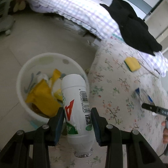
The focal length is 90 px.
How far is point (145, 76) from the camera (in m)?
0.364
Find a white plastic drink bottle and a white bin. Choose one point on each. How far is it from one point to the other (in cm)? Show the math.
White plastic drink bottle: at (76, 105), depth ≈ 9.8 cm
White bin: at (52, 58), depth ≈ 24.1 cm
Offset in the image plane ≈ 12.8 cm
Depth offset = 24.1 − 9.8 = 14.3 cm
Distance = √(offset in the image plane² + depth offset²) = √(12.8² + 14.3²) = 19.2 cm
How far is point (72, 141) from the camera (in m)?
0.087
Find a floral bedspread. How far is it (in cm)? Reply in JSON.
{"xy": [116, 82], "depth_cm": 26.8}
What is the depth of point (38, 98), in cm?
21.0
